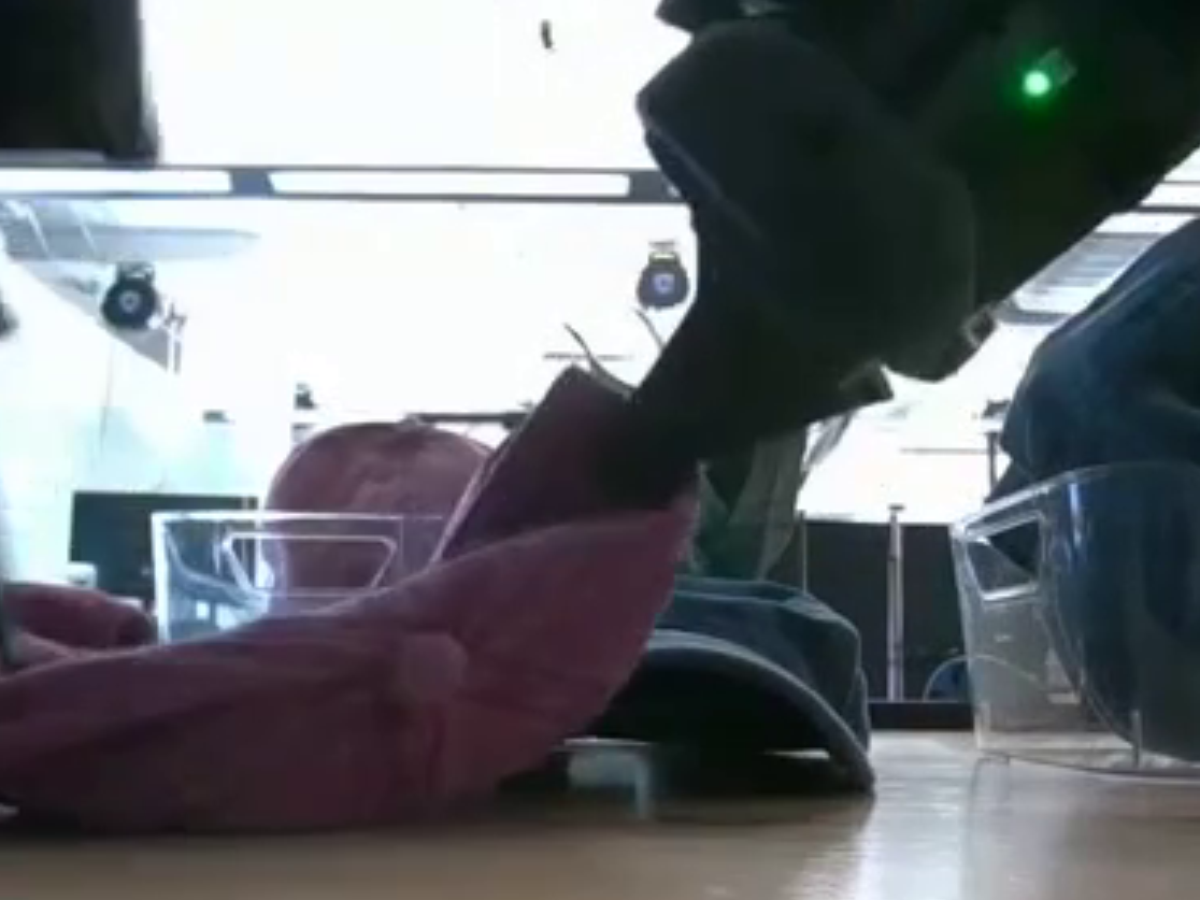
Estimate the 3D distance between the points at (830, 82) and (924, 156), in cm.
2.6
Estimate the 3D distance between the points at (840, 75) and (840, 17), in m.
0.011
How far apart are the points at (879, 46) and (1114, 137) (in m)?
0.051
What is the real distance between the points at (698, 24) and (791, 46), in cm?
2.3
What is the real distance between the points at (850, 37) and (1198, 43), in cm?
6.7
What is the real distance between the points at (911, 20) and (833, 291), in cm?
8.8
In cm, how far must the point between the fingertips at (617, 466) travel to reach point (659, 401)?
3.0
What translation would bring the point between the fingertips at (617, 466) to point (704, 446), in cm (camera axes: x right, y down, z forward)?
2.2, -0.2, -2.8
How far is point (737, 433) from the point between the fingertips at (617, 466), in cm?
4.6
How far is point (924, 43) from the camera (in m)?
0.223
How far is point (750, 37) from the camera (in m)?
0.236
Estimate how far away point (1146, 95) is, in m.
0.207
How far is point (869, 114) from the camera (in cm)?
23.0
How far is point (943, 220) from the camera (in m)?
0.224
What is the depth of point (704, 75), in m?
0.176
